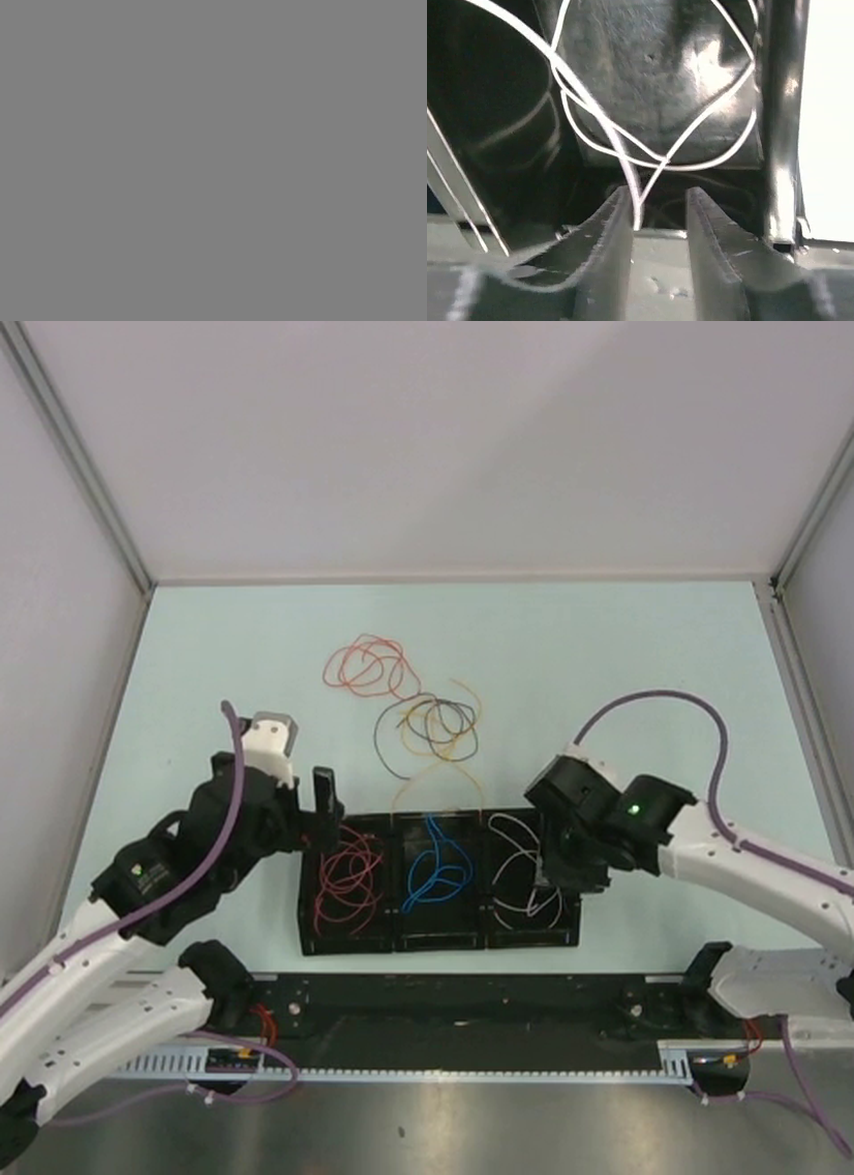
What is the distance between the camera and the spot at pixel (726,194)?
Roughly 199 mm
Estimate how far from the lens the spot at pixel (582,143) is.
Roughly 221 mm
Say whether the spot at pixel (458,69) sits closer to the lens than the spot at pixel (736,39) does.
Yes
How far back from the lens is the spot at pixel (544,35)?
Roughly 186 mm
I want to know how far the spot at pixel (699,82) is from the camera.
Roughly 184 mm
